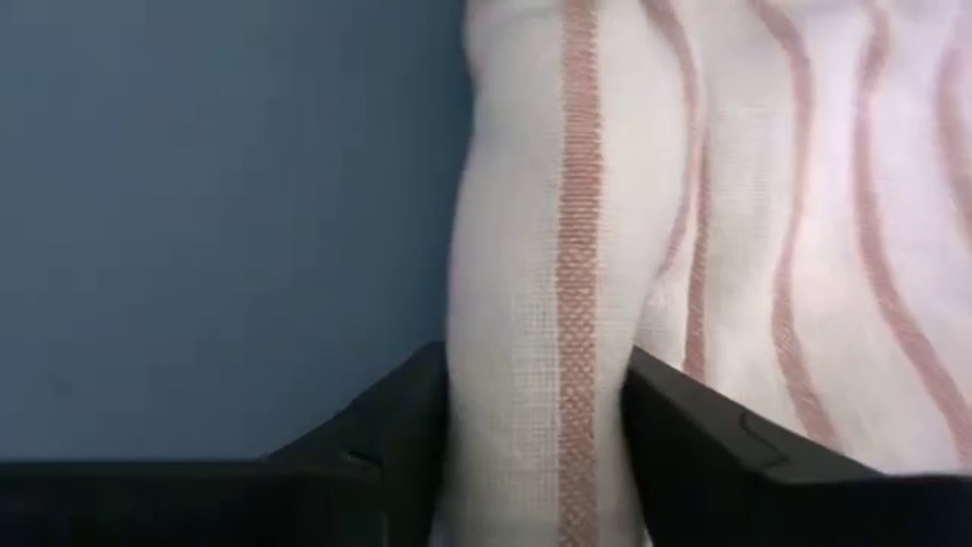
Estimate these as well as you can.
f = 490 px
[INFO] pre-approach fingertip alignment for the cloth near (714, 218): right by 5.1 centimeters, up by 2.3 centimeters
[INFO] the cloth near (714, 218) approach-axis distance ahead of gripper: 3.5 centimeters
